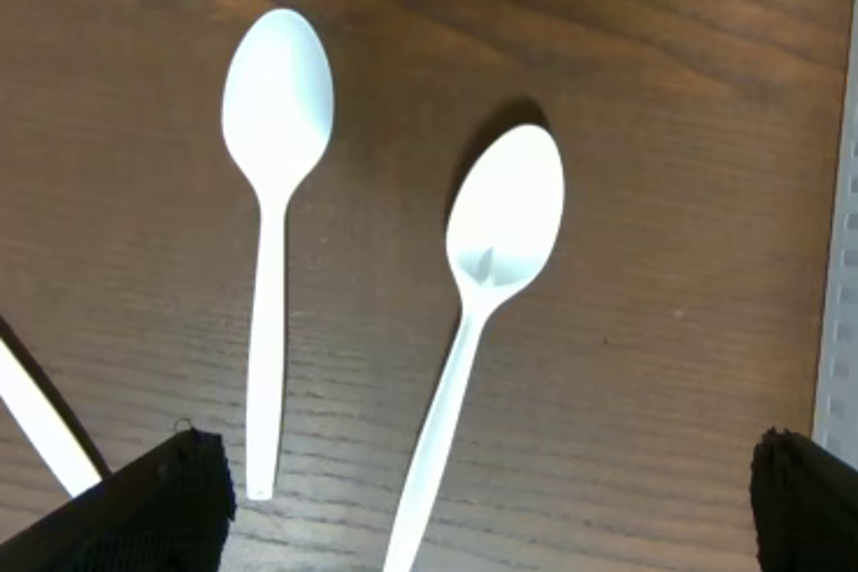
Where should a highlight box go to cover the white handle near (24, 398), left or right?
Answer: Left
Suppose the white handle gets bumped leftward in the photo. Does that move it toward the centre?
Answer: No
